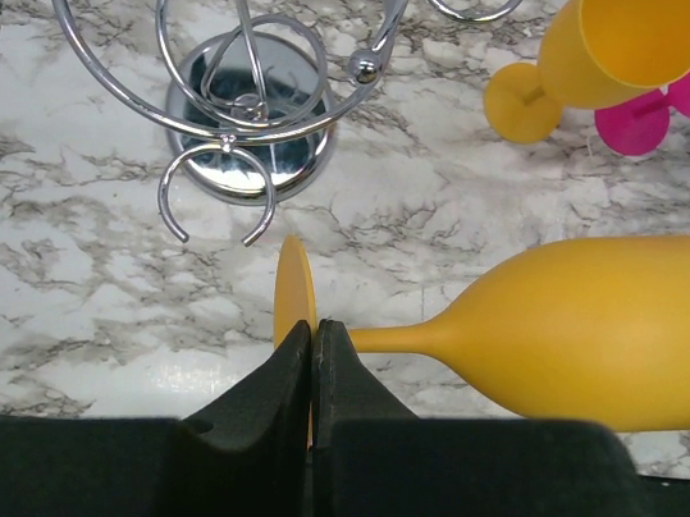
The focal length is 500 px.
Compute the depth of the point at (374, 250) in camera coordinates.
Depth: 45.0 cm.
Depth to the point at (474, 371), please.
18.2 cm, roughly.
Tell me how far it is between the point at (585, 9) and the point at (196, 21).
Approximately 31.1 cm.
Which has the lower depth value, the point at (585, 9) or the point at (435, 196)?
The point at (585, 9) sits closer.
